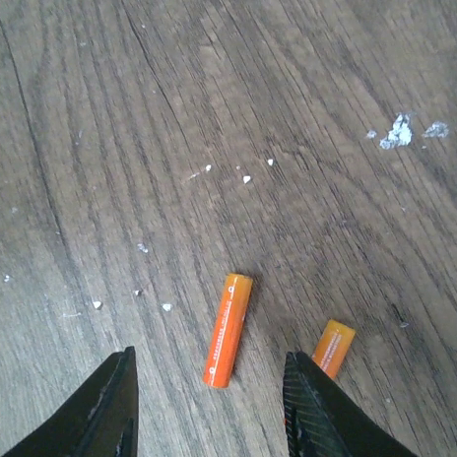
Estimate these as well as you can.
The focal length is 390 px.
The actual distance between the orange battery near (332, 349) and the orange-red cylindrical battery near (233, 305) is close to 3.9 cm.
The z-distance from the camera to the orange-red cylindrical battery near (233, 305) is 14.4 cm.
The longest visible dimension of the orange-red cylindrical battery near (233, 305) is 4.2 cm.
